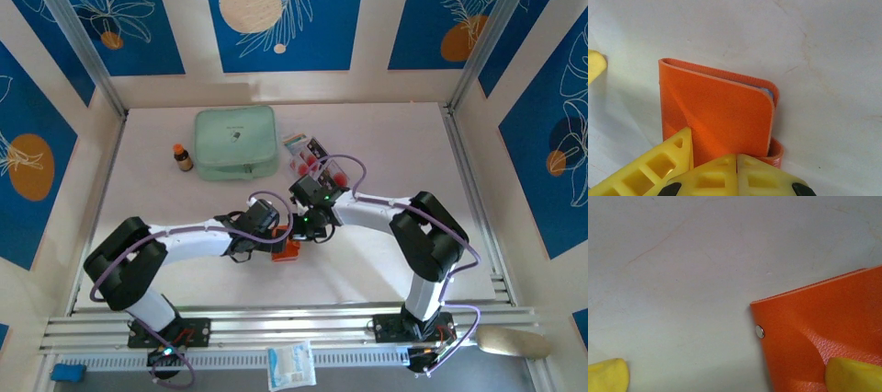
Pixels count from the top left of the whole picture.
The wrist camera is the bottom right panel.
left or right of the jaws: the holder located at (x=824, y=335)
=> Right
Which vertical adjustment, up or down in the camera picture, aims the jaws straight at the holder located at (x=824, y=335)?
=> Up
